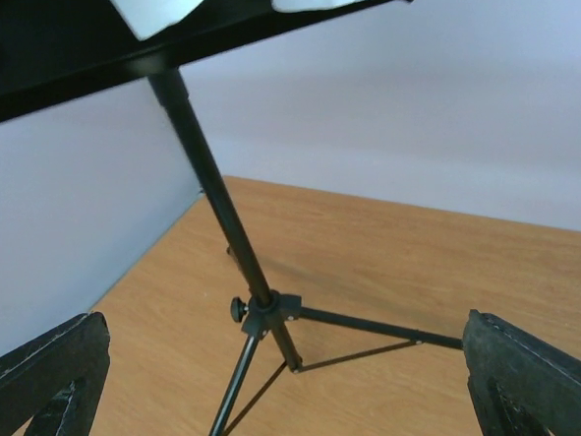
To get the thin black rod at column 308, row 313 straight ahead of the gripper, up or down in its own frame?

down

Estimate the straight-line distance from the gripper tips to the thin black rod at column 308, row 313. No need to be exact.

334 mm

